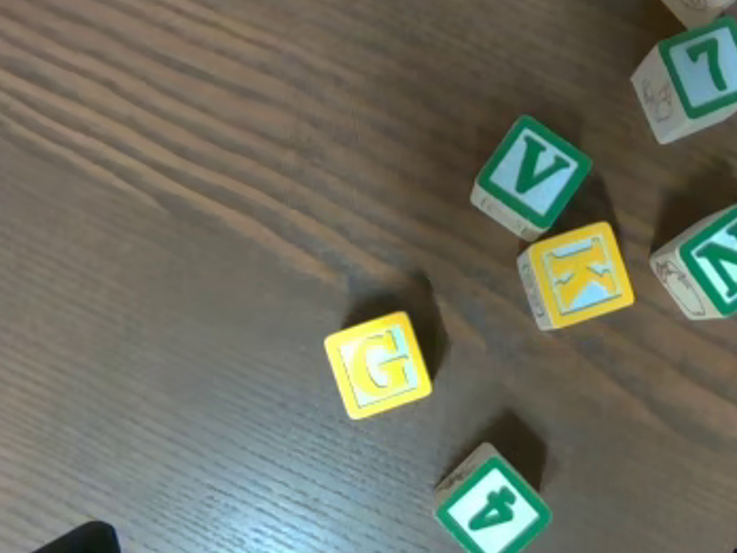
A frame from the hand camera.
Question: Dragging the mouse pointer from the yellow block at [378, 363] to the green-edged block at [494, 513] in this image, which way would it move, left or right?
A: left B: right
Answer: B

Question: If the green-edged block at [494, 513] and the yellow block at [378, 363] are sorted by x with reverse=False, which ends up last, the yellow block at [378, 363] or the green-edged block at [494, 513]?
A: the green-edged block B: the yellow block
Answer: A

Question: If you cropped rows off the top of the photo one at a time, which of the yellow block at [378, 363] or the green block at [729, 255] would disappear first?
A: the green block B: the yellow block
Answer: A

